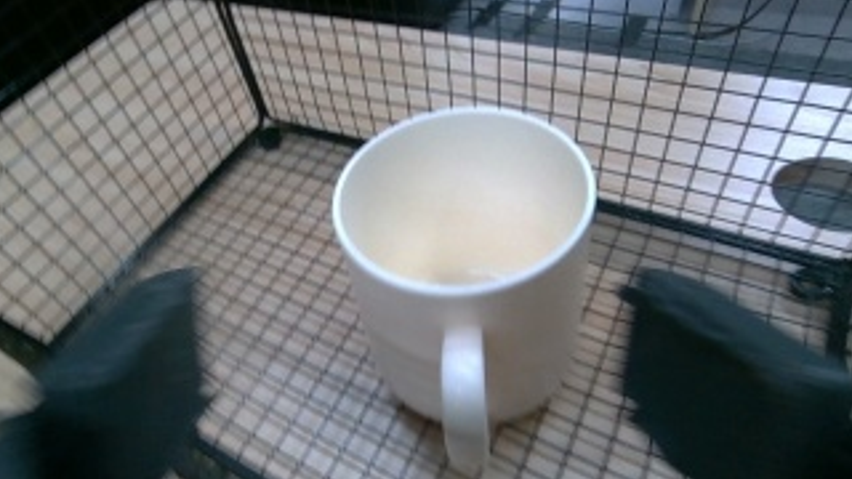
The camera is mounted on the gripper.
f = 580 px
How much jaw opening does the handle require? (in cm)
1.1 cm.
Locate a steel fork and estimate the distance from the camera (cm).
I don't see a steel fork.
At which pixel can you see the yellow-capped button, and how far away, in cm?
No yellow-capped button in view, so I can't say.
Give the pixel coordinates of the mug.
461,264
